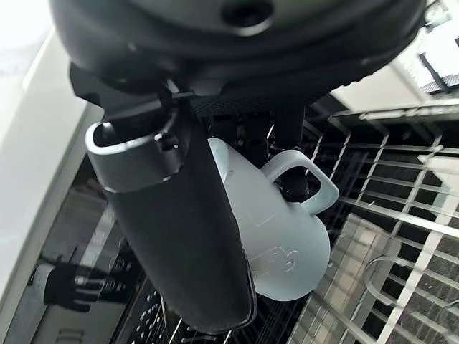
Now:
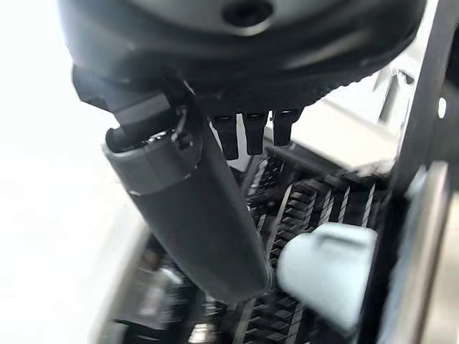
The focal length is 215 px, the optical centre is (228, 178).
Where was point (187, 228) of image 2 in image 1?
on the gripper
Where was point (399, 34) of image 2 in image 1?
on the gripper
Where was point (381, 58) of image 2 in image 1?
on the gripper
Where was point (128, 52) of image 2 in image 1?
on the gripper
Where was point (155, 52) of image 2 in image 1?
on the gripper
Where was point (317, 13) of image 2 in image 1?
on the gripper
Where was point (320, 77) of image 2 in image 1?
on the gripper
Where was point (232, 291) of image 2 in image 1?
on the gripper
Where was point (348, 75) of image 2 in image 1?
on the gripper
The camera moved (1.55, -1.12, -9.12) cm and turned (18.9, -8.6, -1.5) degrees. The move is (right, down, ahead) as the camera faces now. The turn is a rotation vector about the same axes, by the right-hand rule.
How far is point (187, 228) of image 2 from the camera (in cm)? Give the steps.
In image 1: it moves with the camera, so can't triangulate
Depth ≈ 6.4 cm
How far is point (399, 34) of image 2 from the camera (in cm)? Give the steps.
In image 1: it moves with the camera, so can't triangulate
Depth ≈ 4.3 cm
